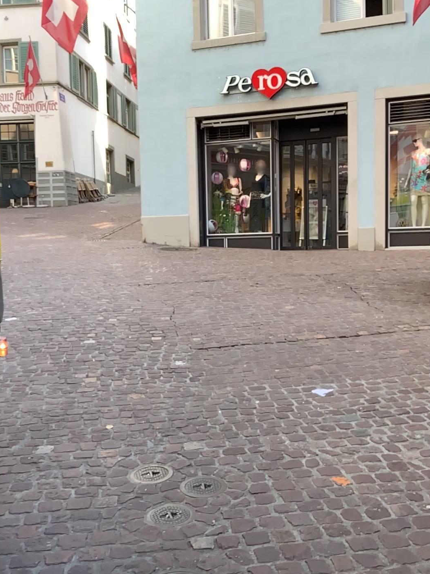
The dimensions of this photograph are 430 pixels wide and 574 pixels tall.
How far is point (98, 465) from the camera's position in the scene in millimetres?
3154

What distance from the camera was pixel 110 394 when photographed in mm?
4194

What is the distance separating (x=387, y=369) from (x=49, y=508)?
8.60ft

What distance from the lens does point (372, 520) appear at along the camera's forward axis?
8.52 feet

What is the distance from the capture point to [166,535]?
2.53 meters

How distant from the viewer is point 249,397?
4102mm

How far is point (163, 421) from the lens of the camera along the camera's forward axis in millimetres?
3722

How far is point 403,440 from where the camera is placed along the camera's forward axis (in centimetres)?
336

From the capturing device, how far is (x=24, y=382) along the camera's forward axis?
4.42 meters

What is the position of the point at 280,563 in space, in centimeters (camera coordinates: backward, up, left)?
(-233, -98, -23)

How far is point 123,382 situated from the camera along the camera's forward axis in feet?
14.6

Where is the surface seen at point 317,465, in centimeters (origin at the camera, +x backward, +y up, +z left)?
(-311, -84, -48)

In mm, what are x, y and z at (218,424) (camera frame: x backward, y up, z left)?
(-3666, -771, -20)
